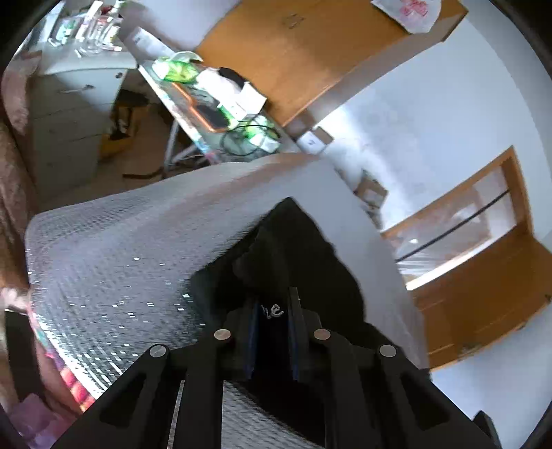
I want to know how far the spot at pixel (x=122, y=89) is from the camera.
Along the camera's viewing axis, the spot at pixel (x=122, y=89) is 60.1 centimetres out.
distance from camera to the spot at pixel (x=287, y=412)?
The z-distance from the camera to the spot at pixel (x=287, y=412) is 11.8 centimetres.
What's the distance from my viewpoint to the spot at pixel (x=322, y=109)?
The estimated depth of the spot at pixel (x=322, y=109) from the camera is 106.8 centimetres.
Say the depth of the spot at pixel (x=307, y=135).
The distance from the camera to the spot at pixel (x=307, y=135) is 130.7 centimetres.
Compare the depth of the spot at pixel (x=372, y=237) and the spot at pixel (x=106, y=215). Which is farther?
Comparing the spot at pixel (x=372, y=237) with the spot at pixel (x=106, y=215), the object at greater depth is the spot at pixel (x=372, y=237).
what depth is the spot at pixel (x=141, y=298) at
The spot at pixel (x=141, y=298) has a depth from the camera of 10.6 centimetres.
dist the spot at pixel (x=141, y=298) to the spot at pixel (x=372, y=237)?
The distance from the spot at pixel (x=141, y=298) to the spot at pixel (x=372, y=237) is 59.4 centimetres.
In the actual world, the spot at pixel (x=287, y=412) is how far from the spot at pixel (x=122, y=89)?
The segment joining the spot at pixel (x=287, y=412) and the spot at pixel (x=122, y=89) has a length of 117.5 centimetres.
